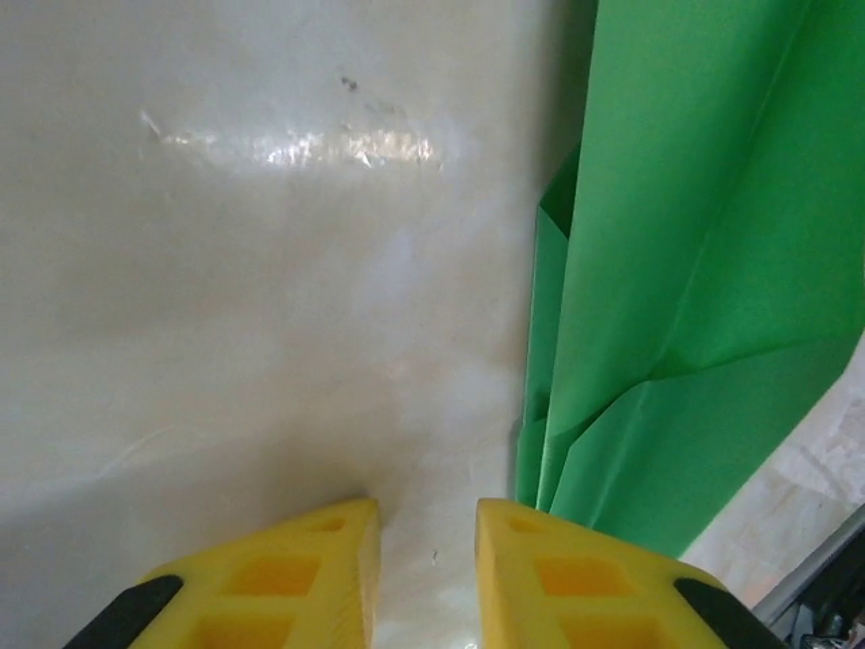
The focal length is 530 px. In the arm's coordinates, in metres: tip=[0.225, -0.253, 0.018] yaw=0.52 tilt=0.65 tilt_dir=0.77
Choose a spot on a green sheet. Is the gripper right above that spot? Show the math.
Green sheet: pixel (712, 256)
Going straight down, the gripper lands at: (411, 508)
Gap right in the picture ~ 0.068 m
Gap up in the picture ~ 0.042 m
Picture right, in the arm's axes = (cos(yaw), sin(yaw)) = (cos(0.52), sin(0.52)) = (0.868, 0.497)
Picture up, in the arm's axes = (-sin(yaw), cos(yaw)) = (-0.497, 0.868)
Move = gap right * picture right + gap up * picture up = 0.068 * (0.868, 0.497) + 0.042 * (-0.497, 0.868) = (0.038, 0.070) m
Goal = tip + move = (0.225, -0.253) + (0.038, 0.070) = (0.263, -0.183) m
Distance to move = sqrt(0.038**2 + 0.070**2) = 0.080 m
Lined up (within 0.02 m)? 0.080 >= 0.02, so no
